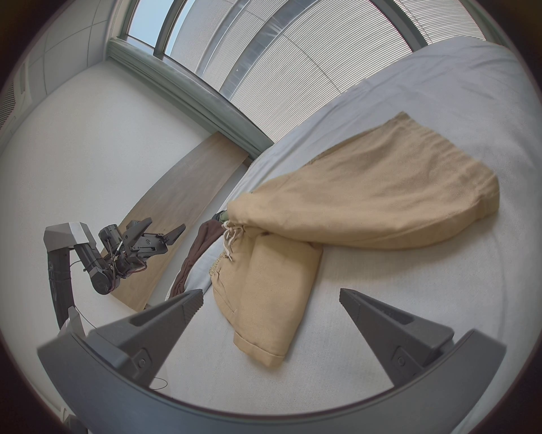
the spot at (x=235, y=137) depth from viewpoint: 1.210 metres.
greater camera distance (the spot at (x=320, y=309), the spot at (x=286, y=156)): The spot at (x=286, y=156).
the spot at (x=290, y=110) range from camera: 0.998 metres.
